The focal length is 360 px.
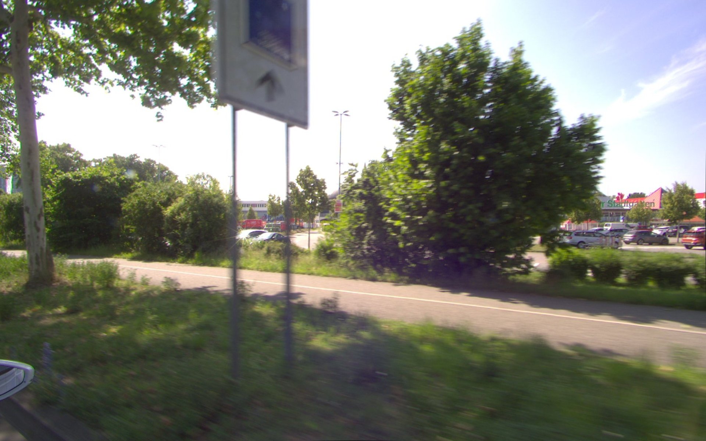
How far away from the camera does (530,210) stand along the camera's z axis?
28.1 feet

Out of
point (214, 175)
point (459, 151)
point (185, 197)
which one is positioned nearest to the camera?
point (459, 151)

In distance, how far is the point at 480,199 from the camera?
8916 mm

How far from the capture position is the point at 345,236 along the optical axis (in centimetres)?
1134

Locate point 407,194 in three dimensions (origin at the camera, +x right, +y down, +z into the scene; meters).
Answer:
(1.45, -0.85, 9.74)

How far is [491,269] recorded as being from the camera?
9336 mm

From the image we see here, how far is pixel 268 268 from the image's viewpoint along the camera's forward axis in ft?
40.6

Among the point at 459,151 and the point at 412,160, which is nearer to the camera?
the point at 459,151

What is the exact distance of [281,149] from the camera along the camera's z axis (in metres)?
3.32

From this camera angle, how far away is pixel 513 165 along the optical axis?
817cm

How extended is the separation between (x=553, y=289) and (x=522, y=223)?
5.50 feet

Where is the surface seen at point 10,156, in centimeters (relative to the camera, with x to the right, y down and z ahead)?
(-1839, -366, 1938)

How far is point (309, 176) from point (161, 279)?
14264mm

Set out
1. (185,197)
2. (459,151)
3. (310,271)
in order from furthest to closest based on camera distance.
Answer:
(185,197), (310,271), (459,151)

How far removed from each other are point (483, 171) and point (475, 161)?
331 millimetres

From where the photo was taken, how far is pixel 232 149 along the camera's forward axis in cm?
291

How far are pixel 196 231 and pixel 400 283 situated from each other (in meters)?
10.5

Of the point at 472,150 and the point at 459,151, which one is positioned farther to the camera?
the point at 459,151

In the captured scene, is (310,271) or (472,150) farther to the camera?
(310,271)

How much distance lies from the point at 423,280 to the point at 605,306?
4.02 metres

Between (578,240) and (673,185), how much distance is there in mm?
18221

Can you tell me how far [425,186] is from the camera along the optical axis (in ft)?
29.6

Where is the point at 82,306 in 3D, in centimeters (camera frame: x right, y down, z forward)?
(-477, 135, 637)
